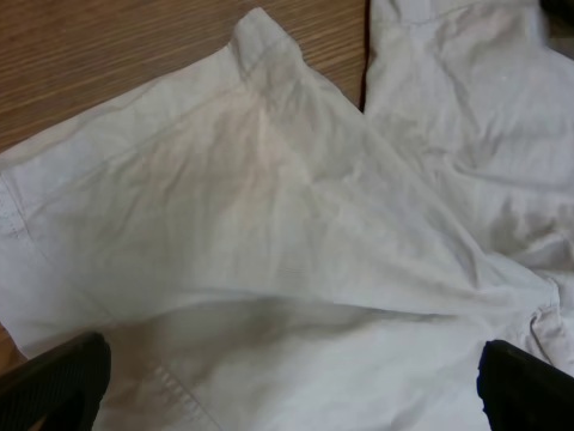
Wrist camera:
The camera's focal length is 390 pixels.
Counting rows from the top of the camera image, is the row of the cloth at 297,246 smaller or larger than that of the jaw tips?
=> smaller
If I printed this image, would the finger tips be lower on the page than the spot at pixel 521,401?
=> no
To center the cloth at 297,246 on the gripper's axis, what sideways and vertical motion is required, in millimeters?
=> right by 1, down by 72
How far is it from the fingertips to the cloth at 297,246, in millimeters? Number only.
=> 189
